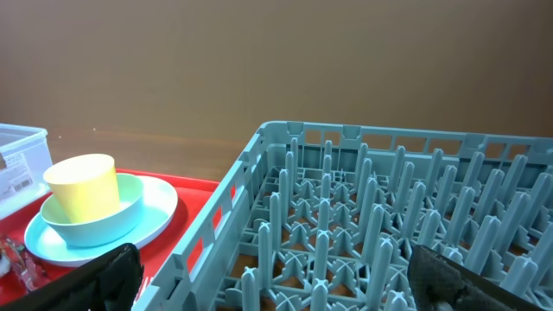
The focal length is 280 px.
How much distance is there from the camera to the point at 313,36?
21.23 inches

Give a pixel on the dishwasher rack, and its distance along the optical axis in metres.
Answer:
[258,148], 0.427 metres

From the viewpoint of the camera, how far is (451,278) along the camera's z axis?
0.073 meters

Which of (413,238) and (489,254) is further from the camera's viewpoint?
(413,238)

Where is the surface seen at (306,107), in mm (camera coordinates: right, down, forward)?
(69, -100, 599)

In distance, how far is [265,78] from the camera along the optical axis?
0.591 metres

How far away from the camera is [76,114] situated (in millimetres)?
732

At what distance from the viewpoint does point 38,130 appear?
432mm

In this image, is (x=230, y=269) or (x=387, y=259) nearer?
(x=387, y=259)

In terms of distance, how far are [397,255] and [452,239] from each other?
0.254 ft

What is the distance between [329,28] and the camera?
0.527m

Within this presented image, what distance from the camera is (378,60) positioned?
0.533 m

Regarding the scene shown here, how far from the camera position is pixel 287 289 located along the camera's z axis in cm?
27.7

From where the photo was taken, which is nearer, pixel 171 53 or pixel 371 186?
pixel 371 186

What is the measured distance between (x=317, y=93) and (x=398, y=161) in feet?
0.752

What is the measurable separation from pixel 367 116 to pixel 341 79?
95 mm

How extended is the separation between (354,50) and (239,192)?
0.365 meters

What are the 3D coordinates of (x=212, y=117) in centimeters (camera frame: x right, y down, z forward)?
(-14.2, -8.7, 65.3)
